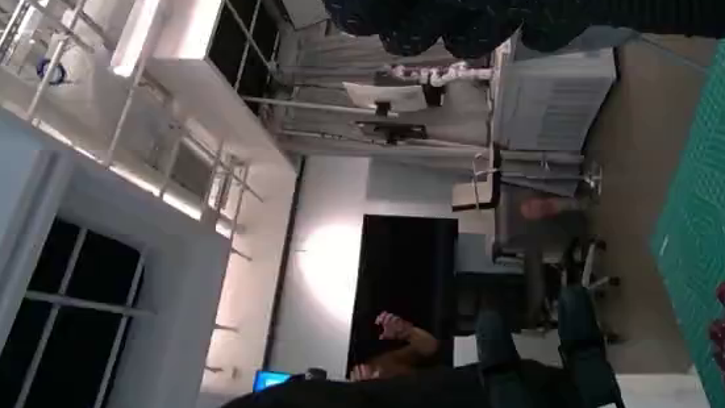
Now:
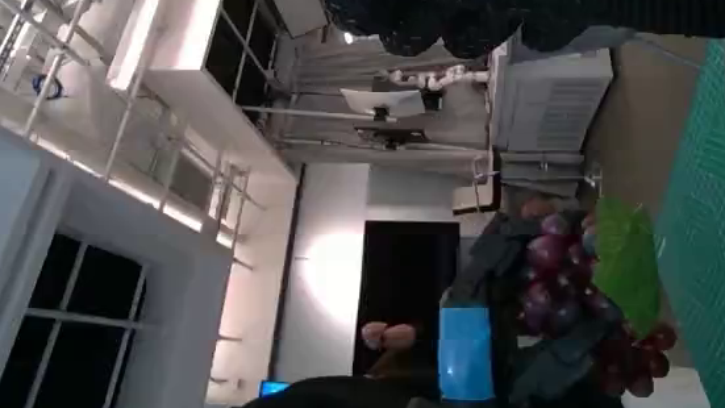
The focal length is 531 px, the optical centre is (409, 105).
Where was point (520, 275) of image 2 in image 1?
moved
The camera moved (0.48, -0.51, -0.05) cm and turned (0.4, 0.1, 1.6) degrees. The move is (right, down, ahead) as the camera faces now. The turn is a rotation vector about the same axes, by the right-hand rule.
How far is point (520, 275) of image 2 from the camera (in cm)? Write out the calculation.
Same point in image 1: it moved, so can't triangulate
Depth by eye ~ 31.9 cm
